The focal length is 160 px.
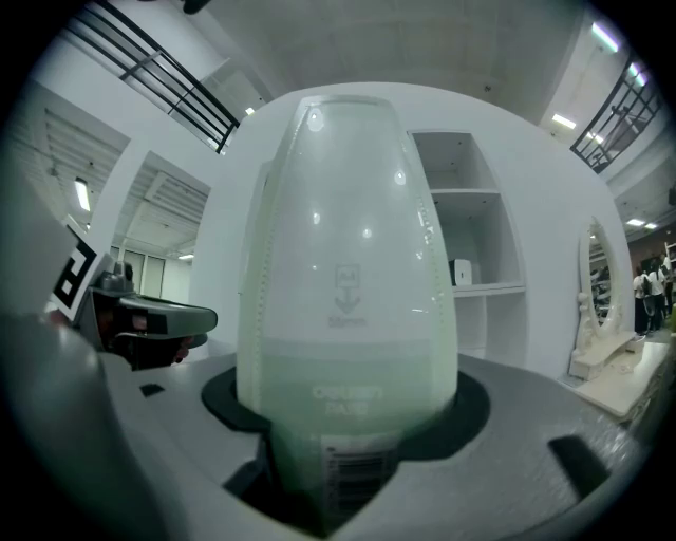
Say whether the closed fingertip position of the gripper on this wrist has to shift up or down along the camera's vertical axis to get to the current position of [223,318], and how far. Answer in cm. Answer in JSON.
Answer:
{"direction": "down", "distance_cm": 30.5}

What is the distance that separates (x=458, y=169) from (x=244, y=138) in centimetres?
200.2

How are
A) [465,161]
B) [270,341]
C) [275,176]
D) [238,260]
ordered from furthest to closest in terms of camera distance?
[238,260], [465,161], [275,176], [270,341]

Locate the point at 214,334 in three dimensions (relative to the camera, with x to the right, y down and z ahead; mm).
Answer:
(-910, 495, 939)

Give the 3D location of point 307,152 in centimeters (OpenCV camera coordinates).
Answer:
(-1.9, -6.9, 8.3)

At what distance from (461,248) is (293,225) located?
0.707 m

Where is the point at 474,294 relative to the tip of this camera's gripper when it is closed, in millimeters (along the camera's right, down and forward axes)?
(369, 20, 241)

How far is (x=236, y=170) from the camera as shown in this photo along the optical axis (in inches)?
47.00

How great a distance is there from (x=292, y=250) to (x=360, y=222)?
3.4cm

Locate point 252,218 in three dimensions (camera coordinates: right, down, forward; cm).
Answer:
(-36.5, -20.6, 61.0)

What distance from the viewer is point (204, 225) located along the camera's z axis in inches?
48.88

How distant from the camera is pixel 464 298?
0.545 metres

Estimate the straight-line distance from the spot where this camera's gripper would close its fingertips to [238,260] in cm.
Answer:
108.5

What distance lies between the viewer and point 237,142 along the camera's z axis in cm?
137.2

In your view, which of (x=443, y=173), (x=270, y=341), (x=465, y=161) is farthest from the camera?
(x=443, y=173)

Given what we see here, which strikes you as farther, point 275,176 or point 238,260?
point 238,260

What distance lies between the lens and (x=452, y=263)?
0.435 m

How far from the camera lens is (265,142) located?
111.4cm

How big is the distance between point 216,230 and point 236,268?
0.508 meters

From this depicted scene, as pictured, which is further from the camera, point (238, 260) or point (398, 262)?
point (238, 260)

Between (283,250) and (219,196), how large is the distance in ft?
5.706

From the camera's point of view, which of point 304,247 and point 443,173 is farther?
point 443,173

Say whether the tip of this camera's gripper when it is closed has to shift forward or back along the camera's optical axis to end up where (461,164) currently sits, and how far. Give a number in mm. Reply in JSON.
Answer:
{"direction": "forward", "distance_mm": 439}

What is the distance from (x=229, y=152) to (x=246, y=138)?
0.280 metres

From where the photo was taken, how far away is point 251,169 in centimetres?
109.1

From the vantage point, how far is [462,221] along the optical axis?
55.8 cm

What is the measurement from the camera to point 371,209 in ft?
0.246
